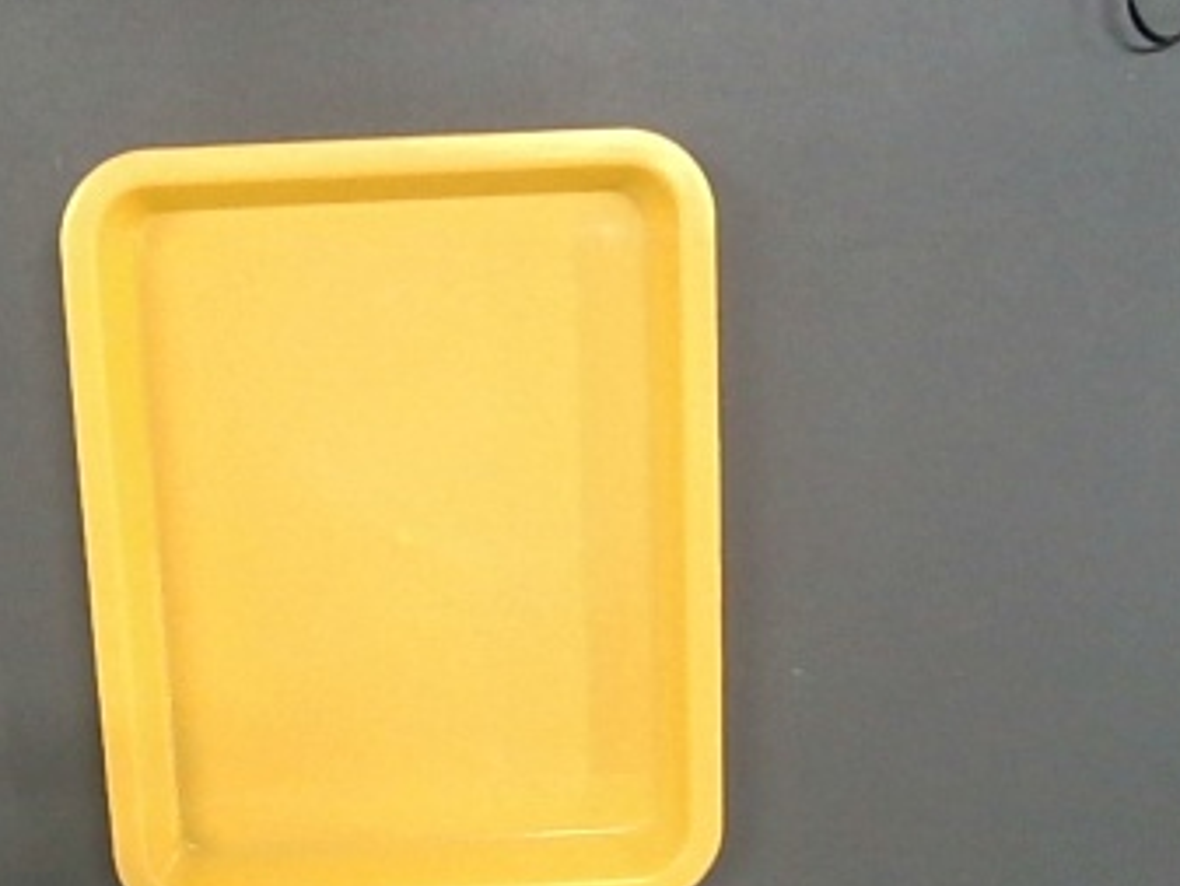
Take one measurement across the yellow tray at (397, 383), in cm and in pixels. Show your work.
Actual size ≈ 26.2 cm
Edges: (90, 543), (716, 515)
Apparent size = √((716 - 90)² + (543 - 515)²) = 627 px
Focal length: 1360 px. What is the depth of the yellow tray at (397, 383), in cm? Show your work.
Depth = focal length · actual size / apparent size = 1360 · 26.2 / 627 = 56.8 cm
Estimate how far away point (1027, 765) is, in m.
0.613
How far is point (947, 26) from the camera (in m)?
0.565
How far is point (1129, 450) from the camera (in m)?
0.591
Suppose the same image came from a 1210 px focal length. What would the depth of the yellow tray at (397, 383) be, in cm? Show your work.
Depth = focal length · actual size / apparent size = 1210 · 26.2 / 627 = 50.6 cm
